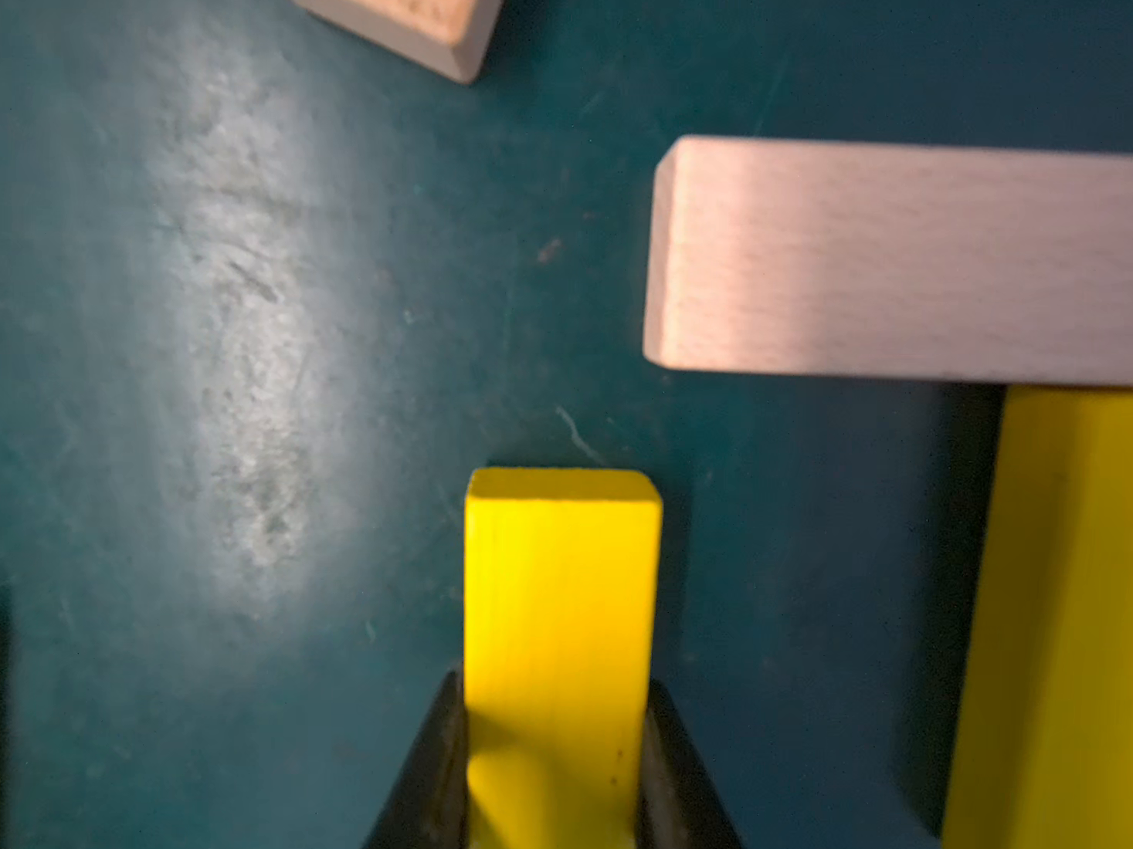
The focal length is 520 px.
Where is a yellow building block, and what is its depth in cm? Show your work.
Location: (558, 529)
Opposite edges: (464, 689), (646, 691)
Apparent size = sqrt((646 - 464)^2 + (691 - 689)^2) = 182 px
Physical size: about 2.7 cm
Depth = focal length * physical size / apparent size = 520 * 2.7 / 182 = 7.7 cm
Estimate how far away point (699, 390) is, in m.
0.089
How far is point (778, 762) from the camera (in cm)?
10.3
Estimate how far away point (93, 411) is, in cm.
9.1
